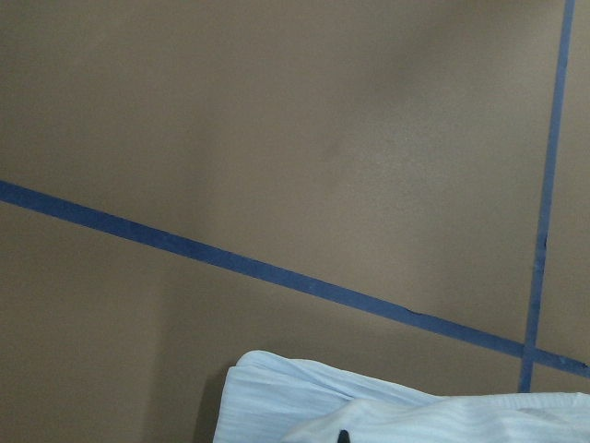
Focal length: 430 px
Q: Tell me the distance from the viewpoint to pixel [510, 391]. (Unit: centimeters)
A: 28.5 cm
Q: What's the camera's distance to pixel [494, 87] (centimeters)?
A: 32.7 cm
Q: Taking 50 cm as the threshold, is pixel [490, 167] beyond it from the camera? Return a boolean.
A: false
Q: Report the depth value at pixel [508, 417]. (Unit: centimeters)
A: 26.1 cm
